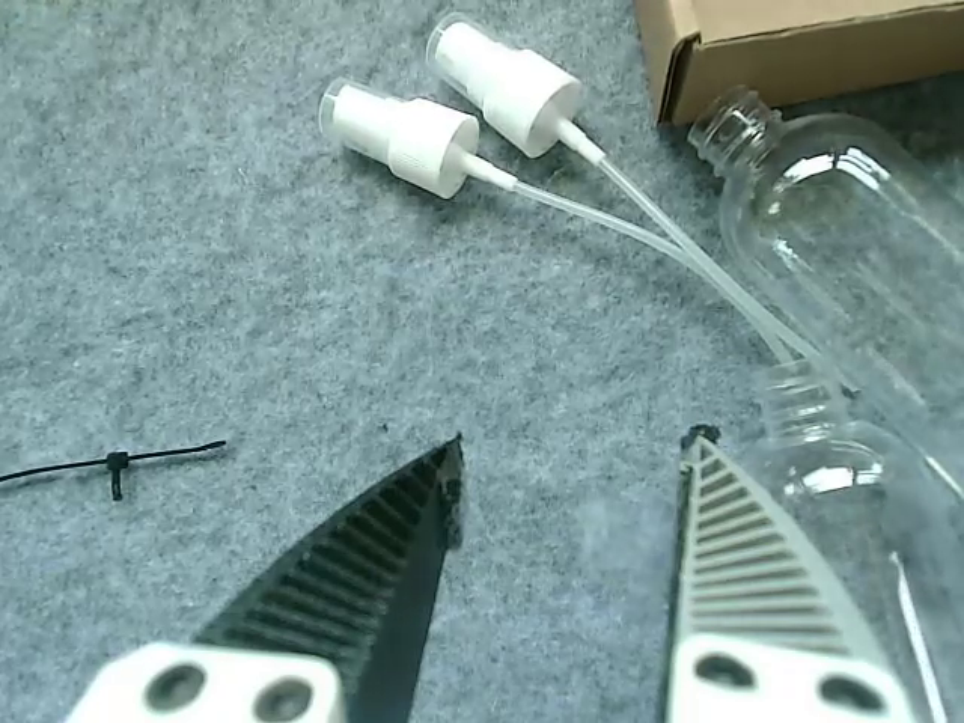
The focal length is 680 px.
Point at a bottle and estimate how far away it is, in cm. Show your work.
Pixel: (841, 232)
Edge pixels: (804, 335), (945, 193)
Size in pixels = √((945 − 804)² + (335 − 193)²) = 200 px
True size ≈ 5.0 cm
Depth = focal length × true size / size in pixels = 680 × 5.0 / 200 = 17.0 cm
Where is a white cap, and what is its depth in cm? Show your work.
Pixel: (424, 139)
Edge pixels: (401, 176), (435, 104)
Size in pixels = √((435 − 401)² + (176 − 104)²) = 80 px
True size ≈ 2.1 cm
Depth = focal length × true size / size in pixels = 680 × 2.1 / 80 = 17.9 cm
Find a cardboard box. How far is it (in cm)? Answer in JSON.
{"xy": [794, 51], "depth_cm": 15.3}
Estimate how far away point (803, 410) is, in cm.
17.4
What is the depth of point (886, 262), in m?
0.175
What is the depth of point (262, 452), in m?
0.198
